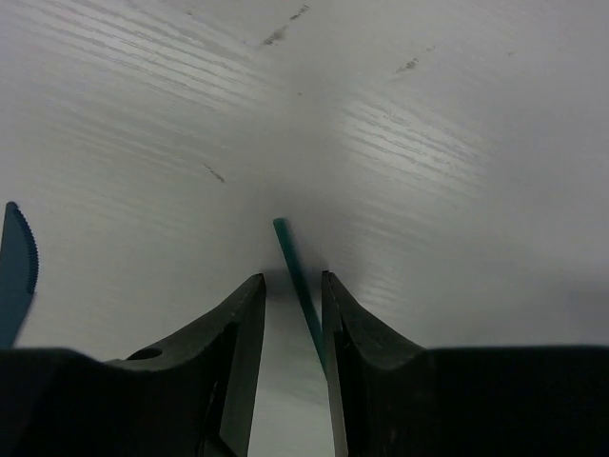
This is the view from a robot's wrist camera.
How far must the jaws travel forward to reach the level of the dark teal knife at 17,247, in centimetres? 1.0 centimetres forward.
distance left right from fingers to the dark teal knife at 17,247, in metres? It's 0.110 metres left.
